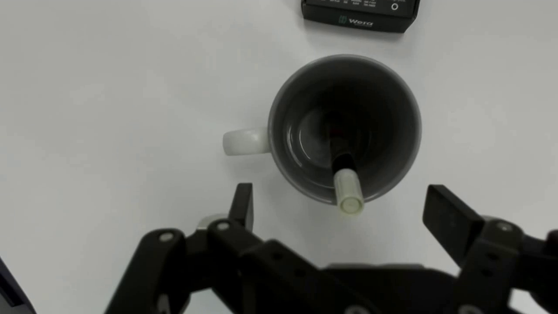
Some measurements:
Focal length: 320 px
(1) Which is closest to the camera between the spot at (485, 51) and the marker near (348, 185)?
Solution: The marker near (348, 185) is closer.
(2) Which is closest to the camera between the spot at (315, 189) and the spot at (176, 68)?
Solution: The spot at (315, 189) is closer.
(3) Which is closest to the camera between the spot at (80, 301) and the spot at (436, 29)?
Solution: The spot at (436, 29) is closer.
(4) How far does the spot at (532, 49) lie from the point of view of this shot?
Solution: 0.286m or so.
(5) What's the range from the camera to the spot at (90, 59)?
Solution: I'd estimate 0.323m.
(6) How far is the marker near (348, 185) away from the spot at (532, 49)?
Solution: approx 0.247m
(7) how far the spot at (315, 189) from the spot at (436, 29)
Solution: It comes to 0.212m.
